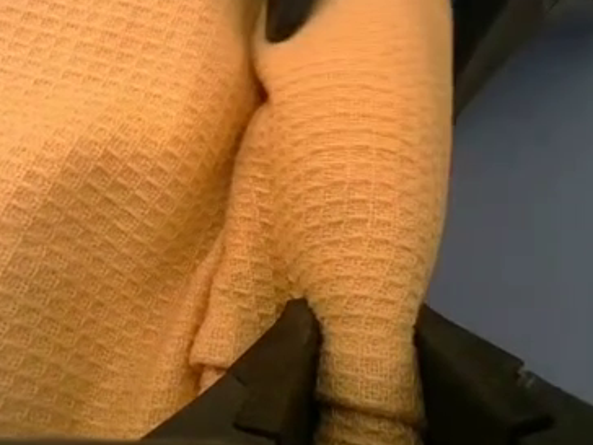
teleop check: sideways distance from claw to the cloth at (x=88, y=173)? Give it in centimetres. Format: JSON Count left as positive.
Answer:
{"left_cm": 5.5}
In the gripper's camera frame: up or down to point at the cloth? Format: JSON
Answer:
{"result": "up"}
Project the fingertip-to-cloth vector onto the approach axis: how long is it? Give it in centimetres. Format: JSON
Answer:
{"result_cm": 1.1}
